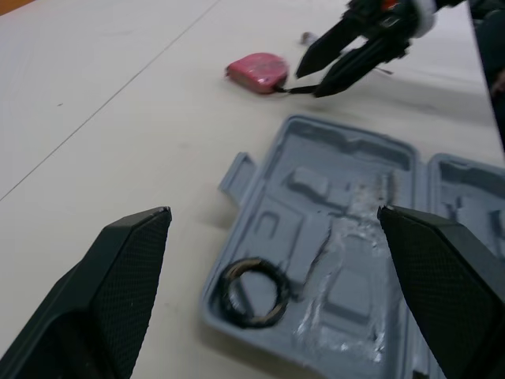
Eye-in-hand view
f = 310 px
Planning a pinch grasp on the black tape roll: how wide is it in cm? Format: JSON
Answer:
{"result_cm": 4.3}
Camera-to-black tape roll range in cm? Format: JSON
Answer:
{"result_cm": 20.1}
